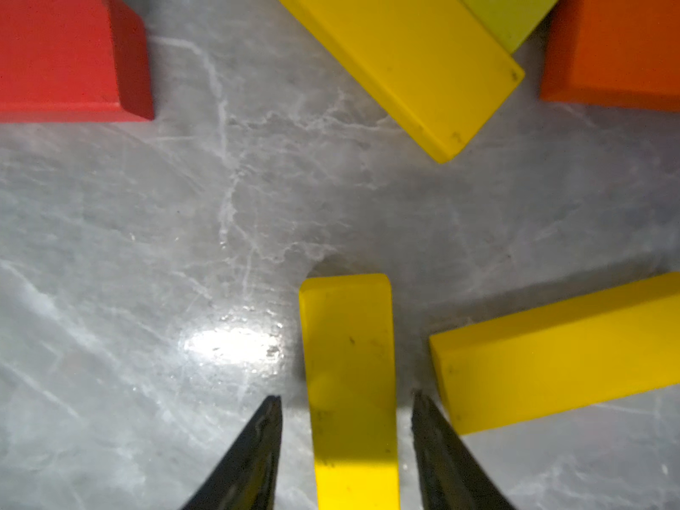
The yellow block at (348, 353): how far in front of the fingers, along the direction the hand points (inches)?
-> 0.3 inches.
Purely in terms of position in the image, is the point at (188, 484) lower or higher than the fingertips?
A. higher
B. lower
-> B
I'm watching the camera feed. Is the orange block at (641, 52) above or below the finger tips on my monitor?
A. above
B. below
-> A
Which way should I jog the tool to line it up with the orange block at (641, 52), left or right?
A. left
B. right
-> B
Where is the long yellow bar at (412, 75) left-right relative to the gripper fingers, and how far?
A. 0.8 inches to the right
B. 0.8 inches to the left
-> A
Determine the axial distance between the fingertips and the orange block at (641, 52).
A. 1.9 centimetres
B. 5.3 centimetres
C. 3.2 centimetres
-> C
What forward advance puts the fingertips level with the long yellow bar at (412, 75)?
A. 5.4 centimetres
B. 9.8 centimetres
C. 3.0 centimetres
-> C
